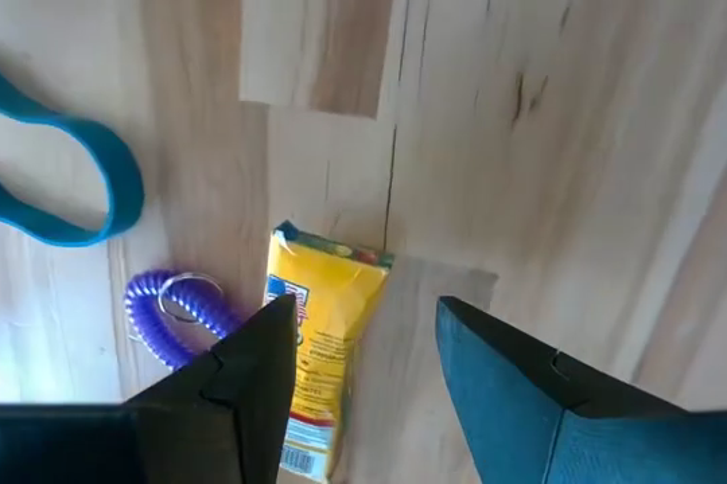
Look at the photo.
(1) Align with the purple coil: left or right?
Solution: left
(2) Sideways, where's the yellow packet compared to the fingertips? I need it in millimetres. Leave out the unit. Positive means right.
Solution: -8
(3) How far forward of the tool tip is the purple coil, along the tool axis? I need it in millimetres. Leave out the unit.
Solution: 43
